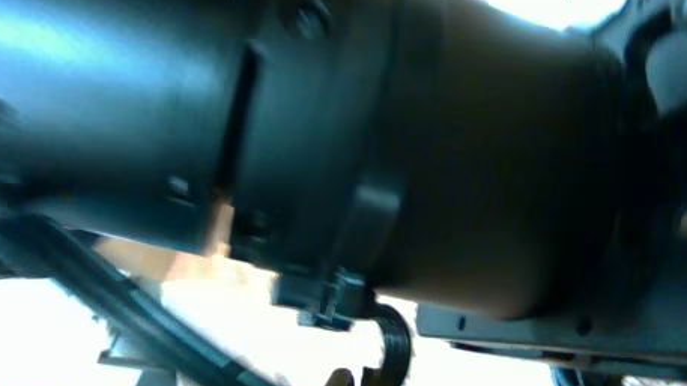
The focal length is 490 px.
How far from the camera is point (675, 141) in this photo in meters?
0.062

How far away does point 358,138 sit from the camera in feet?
0.199

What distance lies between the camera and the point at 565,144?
0.066 meters

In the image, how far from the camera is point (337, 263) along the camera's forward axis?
0.230 feet

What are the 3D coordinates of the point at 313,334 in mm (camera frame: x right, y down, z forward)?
(-21, 101, 344)

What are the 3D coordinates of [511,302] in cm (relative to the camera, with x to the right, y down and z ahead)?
(2.7, 1.8, 7.7)

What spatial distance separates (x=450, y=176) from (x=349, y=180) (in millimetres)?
13

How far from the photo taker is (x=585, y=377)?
0.564ft

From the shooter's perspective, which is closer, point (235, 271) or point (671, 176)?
point (671, 176)

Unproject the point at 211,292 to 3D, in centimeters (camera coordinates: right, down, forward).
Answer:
(-15.4, 11.6, 57.1)

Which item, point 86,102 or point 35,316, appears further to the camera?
point 35,316

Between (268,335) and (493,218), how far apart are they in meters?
0.368

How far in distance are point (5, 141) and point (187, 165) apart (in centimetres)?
2.1

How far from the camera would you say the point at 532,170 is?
6.6cm

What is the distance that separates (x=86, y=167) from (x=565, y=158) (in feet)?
0.206

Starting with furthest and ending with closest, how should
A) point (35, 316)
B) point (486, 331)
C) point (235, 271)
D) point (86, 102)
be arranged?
point (35, 316)
point (235, 271)
point (486, 331)
point (86, 102)

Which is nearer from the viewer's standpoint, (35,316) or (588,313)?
(588,313)

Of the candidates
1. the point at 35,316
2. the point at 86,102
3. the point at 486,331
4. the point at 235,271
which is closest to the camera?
the point at 86,102

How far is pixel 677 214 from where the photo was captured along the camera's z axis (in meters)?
0.059

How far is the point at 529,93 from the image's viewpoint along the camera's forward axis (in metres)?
0.065

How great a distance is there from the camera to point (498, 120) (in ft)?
0.210

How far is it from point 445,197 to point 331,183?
1.5 centimetres
